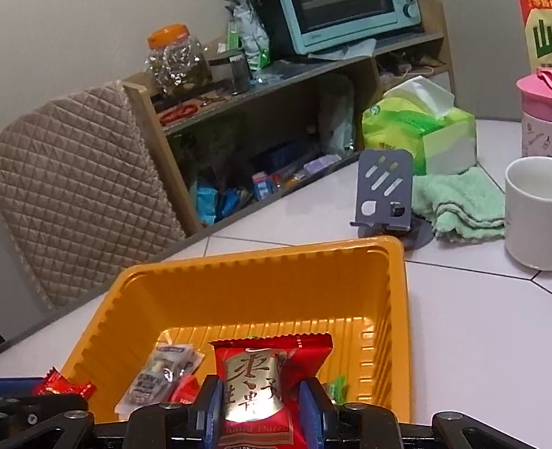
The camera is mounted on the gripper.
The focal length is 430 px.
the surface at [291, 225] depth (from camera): 0.543 m
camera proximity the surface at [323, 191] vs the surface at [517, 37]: the surface at [323, 191]
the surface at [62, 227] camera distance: 1.019 m
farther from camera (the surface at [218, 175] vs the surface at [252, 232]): the surface at [218, 175]
